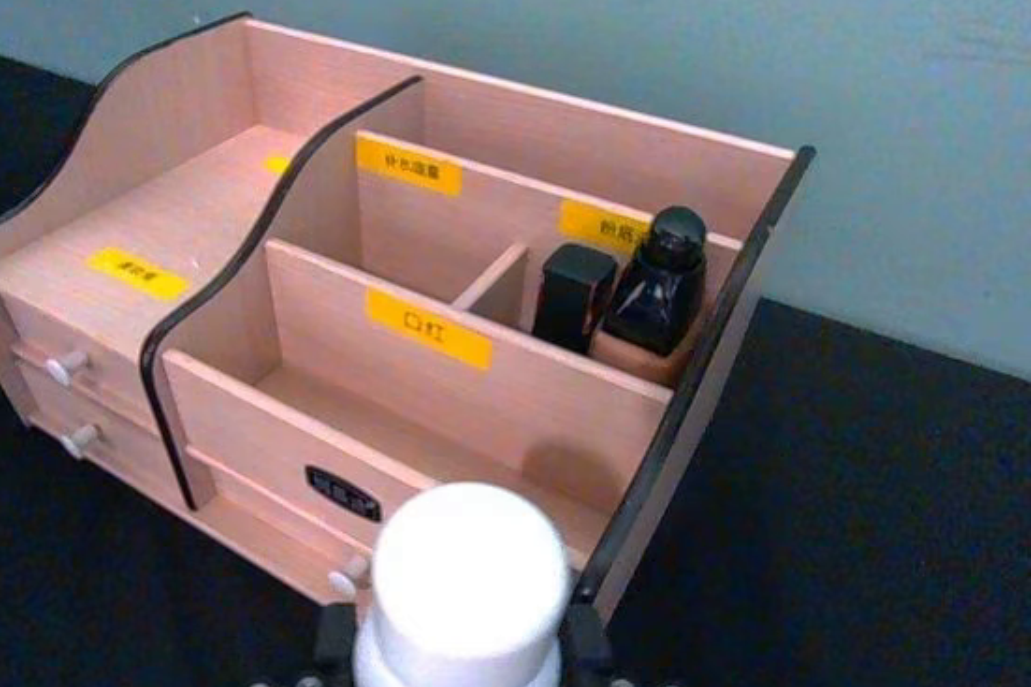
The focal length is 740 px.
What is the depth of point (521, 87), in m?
0.308
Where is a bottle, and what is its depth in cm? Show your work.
Position in the image: (659, 292)
Opposite edges: (635, 343), (698, 216)
Size in the image = √((698 − 635)² + (343 − 216)²) = 142 px
True size ≈ 4.2 cm
Depth = focal length × true size / size in the image = 740 × 4.2 / 142 = 21.9 cm
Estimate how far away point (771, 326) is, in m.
0.410
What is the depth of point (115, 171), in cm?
33.7
